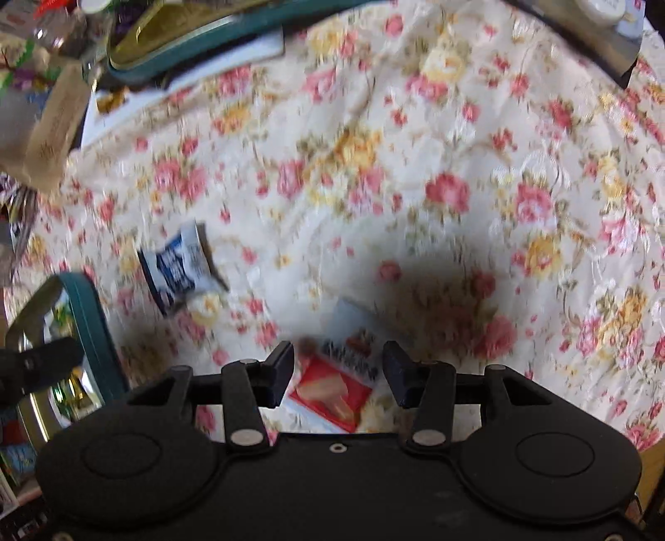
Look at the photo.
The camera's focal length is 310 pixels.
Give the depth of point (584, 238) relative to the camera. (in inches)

~5.8 inches

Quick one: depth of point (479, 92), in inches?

~6.0 inches

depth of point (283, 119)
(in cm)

~18.2 centimeters

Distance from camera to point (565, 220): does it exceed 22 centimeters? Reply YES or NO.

NO

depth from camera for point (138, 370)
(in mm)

~213 millimeters

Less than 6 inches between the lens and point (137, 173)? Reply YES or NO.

NO

